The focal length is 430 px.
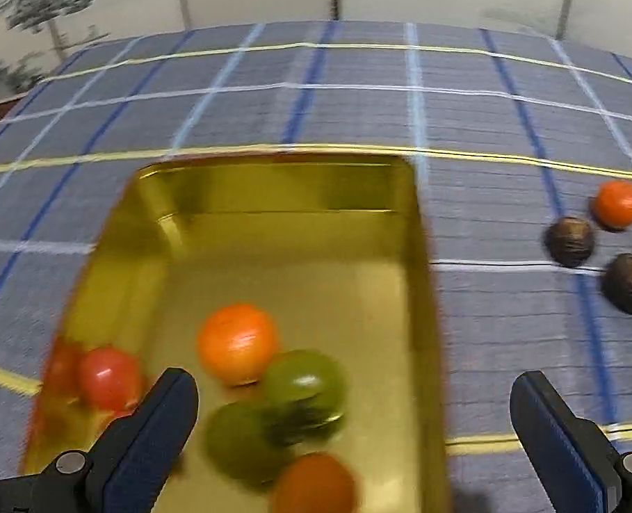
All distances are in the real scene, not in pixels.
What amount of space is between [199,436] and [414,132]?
278 millimetres

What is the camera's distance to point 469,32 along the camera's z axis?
48.8 centimetres

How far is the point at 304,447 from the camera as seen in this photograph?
18.7 centimetres

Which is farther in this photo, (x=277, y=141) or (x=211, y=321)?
(x=277, y=141)

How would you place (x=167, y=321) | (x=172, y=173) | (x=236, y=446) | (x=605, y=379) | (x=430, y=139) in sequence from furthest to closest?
(x=430, y=139), (x=172, y=173), (x=167, y=321), (x=605, y=379), (x=236, y=446)

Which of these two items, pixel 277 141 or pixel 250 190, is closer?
pixel 250 190

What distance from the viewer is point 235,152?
0.34 metres

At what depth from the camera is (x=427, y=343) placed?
18.8 cm

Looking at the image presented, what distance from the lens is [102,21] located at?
103.7cm

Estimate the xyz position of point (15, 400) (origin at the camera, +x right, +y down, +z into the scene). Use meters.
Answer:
(-0.189, 0.088, 0.207)

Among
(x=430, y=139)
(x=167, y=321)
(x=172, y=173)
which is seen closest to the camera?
(x=167, y=321)

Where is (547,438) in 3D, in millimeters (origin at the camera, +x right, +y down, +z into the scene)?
(51, 42, 80)

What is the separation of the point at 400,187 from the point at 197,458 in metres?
0.19

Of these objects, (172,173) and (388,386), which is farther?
(172,173)

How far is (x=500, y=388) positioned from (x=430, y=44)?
423mm

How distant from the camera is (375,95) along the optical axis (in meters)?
0.38

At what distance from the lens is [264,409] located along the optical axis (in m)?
0.17

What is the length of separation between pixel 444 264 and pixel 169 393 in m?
0.19

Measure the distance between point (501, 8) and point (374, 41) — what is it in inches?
18.86

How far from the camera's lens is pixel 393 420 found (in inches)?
7.53

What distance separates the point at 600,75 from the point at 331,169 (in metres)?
0.42

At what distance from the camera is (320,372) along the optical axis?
17.9 centimetres

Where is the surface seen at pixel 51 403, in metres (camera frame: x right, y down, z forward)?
(-0.126, 0.068, 0.164)
